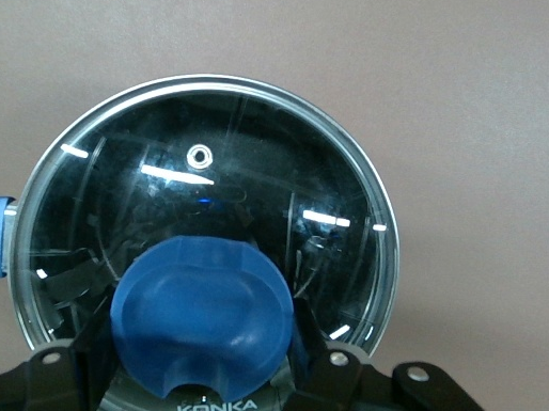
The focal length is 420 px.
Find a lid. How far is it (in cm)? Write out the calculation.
Pixel: (199, 155)
Endpoints: (18, 208), (393, 216)
Size in pixels = √((393 - 18)² + (216 - 208)²) = 375 px
Real size ≈ 16.0 cm
Distance from the camera = focal length · real size / size in pixels = 420 · 16.0 / 375 = 17.9 cm
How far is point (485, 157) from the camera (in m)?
0.274
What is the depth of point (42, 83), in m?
0.254
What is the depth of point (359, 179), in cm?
17.6
